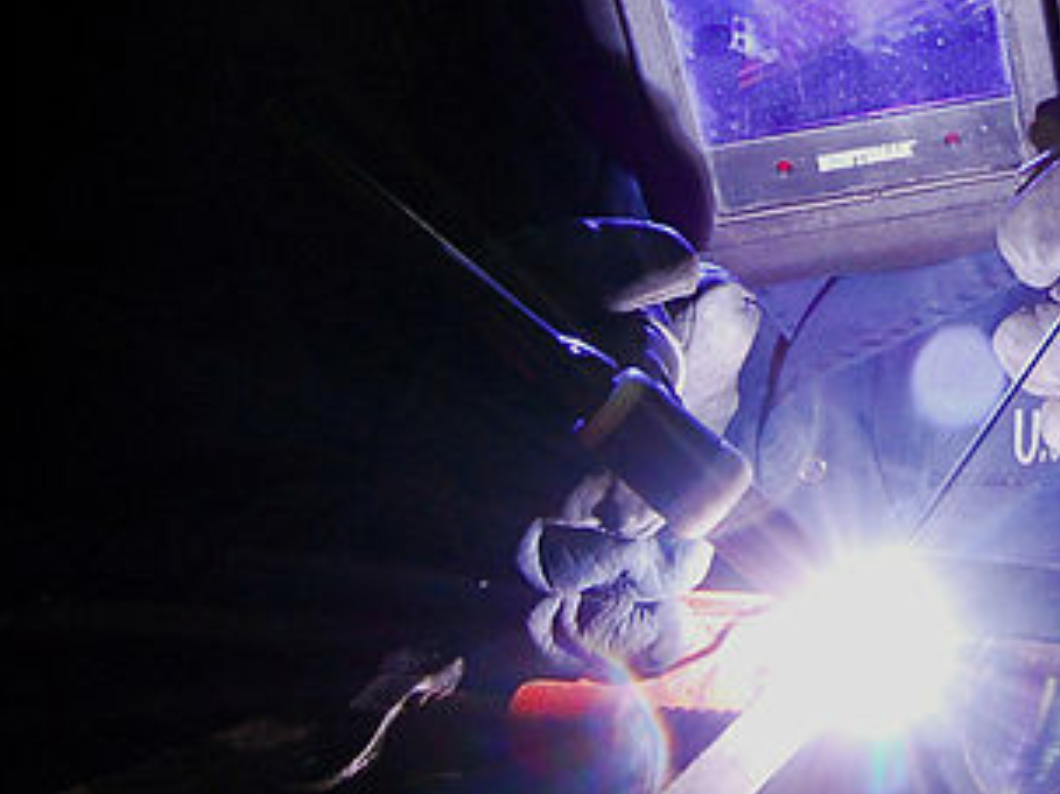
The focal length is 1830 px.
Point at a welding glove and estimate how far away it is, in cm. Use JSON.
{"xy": [603, 515], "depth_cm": 77.2}
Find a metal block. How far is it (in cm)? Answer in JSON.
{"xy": [911, 781], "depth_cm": 60.8}
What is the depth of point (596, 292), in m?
0.75
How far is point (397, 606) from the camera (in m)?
0.96
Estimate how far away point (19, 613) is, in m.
0.97
